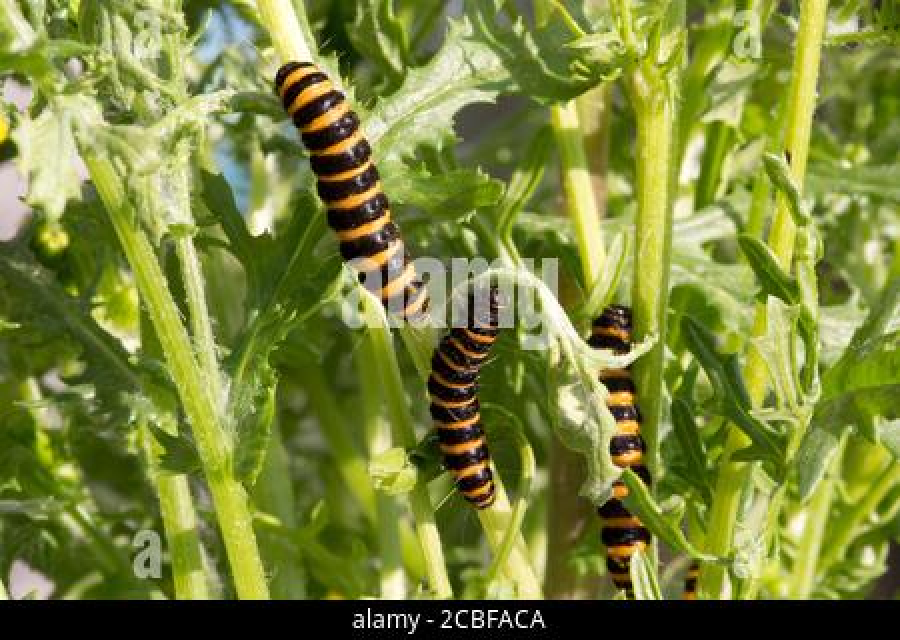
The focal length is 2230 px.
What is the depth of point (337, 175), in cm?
19.7
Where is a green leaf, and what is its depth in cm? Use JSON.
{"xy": [733, 395], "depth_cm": 20.6}
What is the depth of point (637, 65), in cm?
20.4
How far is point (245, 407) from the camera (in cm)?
19.9
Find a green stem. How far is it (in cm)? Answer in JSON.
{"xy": [185, 383], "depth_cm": 19.2}
